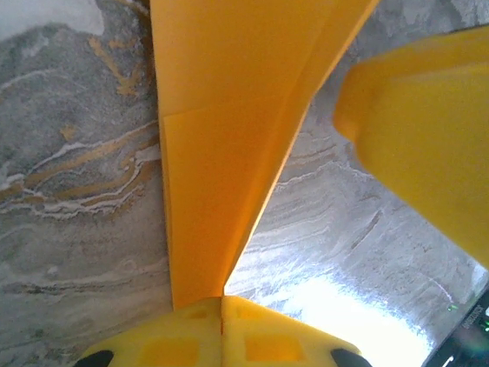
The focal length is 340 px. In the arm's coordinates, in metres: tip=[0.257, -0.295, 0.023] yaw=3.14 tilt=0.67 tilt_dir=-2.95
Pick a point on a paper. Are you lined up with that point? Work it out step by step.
Paper: pixel (220, 152)
Spot straight below the gripper: (200, 299)
Offset right in the picture ≈ 0.003 m
Offset up in the picture ≈ 0.044 m
Picture right, in the arm's axes = (cos(yaw), sin(yaw)) = (cos(3.14), sin(3.14)) = (-1.000, 0.002)
Picture up, in the arm's axes = (-sin(yaw), cos(yaw)) = (-0.002, -1.000)
Move = offset right * picture right + offset up * picture up = 0.003 * (-1.000, 0.002) + 0.044 * (-0.002, -1.000) = (-0.003, -0.044) m
Goal = tip + move = (0.257, -0.295) + (-0.003, -0.044) = (0.254, -0.339) m
Length of the move = sqrt((-0.003)^2 + (-0.044)^2) = 0.044 m
Lined up (within 0.02 m)? 0.044 >= 0.02, so no
